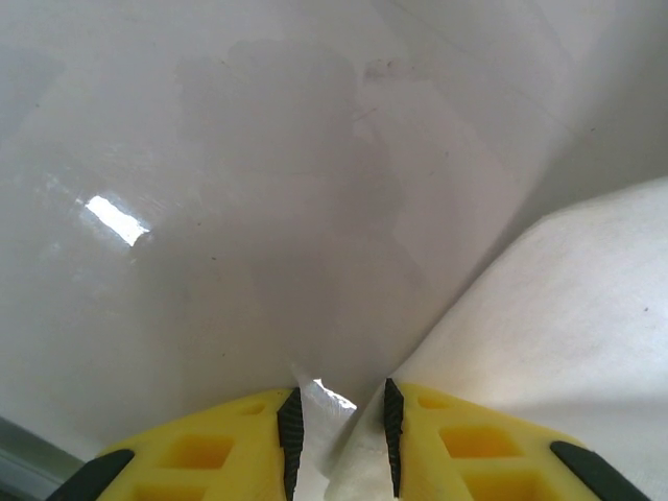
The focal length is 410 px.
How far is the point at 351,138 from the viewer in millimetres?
72

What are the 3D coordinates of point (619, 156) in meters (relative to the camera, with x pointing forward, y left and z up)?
(0.079, -0.056, 0.018)

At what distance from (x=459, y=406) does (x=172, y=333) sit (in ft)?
0.18

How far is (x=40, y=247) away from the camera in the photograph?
7.1 cm

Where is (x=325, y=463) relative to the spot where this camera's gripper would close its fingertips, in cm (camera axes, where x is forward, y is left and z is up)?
(0.2, 0.4, -1.5)

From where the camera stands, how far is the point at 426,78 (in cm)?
7.0

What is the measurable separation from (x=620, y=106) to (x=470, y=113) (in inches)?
1.17

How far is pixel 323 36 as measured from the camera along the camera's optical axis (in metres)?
0.07

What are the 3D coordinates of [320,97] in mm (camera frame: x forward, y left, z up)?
(68, 2, 25)

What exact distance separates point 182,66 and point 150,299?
42 millimetres

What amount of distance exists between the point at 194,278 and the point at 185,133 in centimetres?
2.6

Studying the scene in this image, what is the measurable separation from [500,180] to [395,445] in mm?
59

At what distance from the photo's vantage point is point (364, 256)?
0.261 feet

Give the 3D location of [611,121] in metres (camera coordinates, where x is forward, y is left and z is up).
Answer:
(0.076, -0.052, 0.024)

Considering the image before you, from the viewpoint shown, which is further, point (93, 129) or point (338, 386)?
point (338, 386)

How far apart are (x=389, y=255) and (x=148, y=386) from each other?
5.5 centimetres

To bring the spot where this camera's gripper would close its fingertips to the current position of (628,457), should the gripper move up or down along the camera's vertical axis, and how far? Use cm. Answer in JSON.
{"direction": "down", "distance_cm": 1.9}

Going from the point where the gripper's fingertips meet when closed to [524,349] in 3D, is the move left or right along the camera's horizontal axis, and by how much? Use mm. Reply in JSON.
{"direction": "right", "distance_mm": 40}

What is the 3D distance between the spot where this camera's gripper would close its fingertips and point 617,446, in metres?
0.07

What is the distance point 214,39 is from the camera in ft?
0.21

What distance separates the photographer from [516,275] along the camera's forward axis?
8.4 cm

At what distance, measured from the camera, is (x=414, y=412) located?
2.92 inches

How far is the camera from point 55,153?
0.07 meters

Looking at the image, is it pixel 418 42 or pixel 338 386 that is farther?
pixel 338 386
